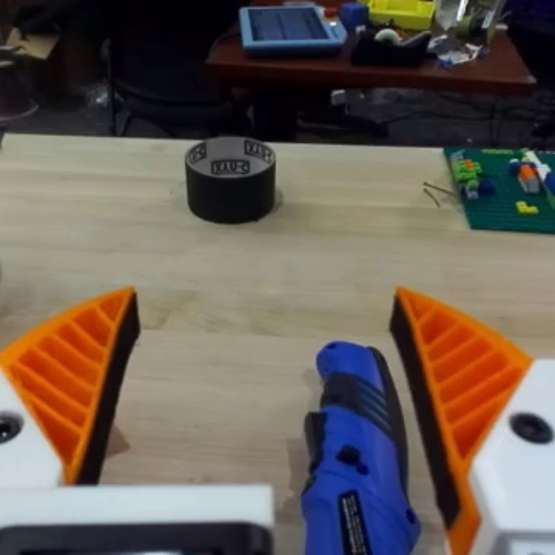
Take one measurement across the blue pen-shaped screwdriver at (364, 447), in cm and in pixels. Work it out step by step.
Real size ≈ 5.1 cm
Edges: (307, 447), (406, 447)
Apparent size = 406 - 307 = 99 px
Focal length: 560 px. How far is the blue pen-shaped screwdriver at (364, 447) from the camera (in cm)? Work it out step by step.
Distance = focal length × real size / apparent size = 560 × 5.1 / 99 = 28.8 cm
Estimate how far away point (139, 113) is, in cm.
192.4
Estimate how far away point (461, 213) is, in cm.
53.4
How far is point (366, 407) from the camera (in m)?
0.308
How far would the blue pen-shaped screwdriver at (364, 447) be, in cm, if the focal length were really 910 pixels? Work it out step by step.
Distance = focal length × real size / apparent size = 910 × 5.1 / 99 = 46.9 cm
